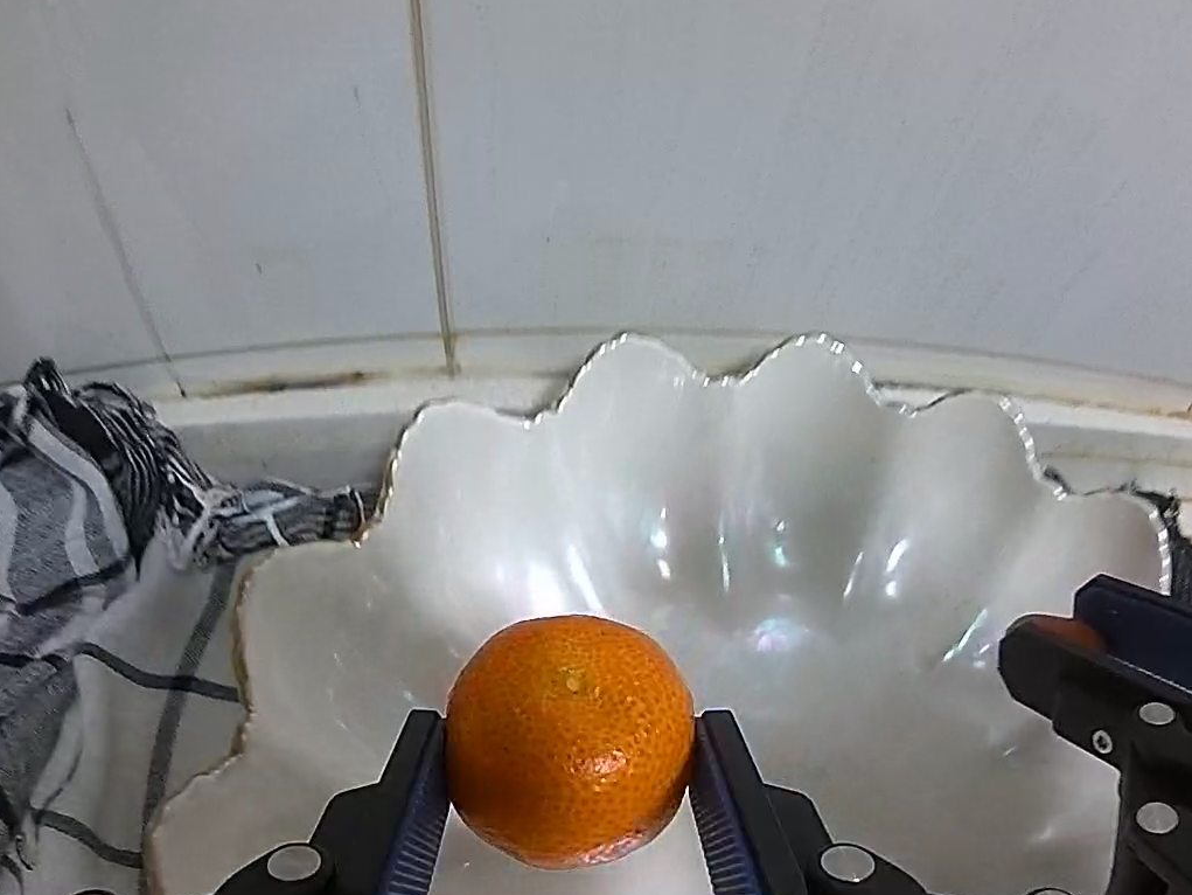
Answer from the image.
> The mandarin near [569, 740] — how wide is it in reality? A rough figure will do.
4 cm
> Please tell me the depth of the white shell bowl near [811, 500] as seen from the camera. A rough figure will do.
22 cm
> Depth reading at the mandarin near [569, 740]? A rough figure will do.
10 cm
